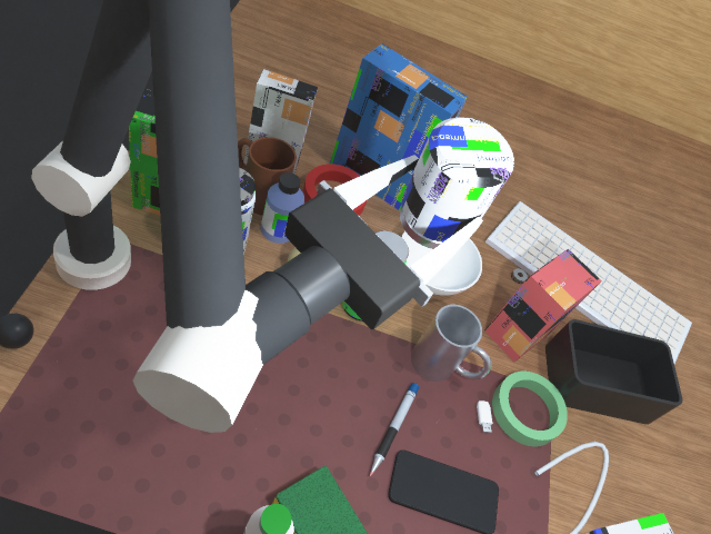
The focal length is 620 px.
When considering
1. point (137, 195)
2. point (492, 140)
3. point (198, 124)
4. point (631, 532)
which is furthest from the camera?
point (137, 195)

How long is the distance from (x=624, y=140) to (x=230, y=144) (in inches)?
46.01

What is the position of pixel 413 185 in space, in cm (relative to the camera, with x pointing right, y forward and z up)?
(5.2, 55.4, 7.2)

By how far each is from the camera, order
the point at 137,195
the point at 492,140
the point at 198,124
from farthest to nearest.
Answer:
the point at 137,195 > the point at 492,140 > the point at 198,124

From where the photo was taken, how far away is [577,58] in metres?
1.364

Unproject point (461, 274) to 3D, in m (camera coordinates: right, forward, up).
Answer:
(0.169, 0.996, -0.012)

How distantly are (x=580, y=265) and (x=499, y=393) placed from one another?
0.213 metres

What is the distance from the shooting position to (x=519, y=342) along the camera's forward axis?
912 mm

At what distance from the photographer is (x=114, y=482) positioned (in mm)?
701

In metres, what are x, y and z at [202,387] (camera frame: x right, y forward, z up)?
(-0.096, 0.392, -0.076)

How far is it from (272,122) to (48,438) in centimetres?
53.3

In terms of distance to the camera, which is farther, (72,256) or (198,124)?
(72,256)

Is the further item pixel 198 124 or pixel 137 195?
pixel 137 195

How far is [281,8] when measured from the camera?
1324mm

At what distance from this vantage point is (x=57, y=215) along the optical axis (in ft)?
5.940

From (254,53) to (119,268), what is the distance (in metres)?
0.579

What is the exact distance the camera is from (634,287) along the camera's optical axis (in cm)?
107.7

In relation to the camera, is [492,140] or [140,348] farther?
[140,348]

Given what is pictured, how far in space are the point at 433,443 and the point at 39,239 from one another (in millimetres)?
1386

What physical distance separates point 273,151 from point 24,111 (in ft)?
4.708

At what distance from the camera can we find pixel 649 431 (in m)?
0.930

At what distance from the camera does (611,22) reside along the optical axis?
1289 millimetres

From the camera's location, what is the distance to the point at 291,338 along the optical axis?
1.493ft
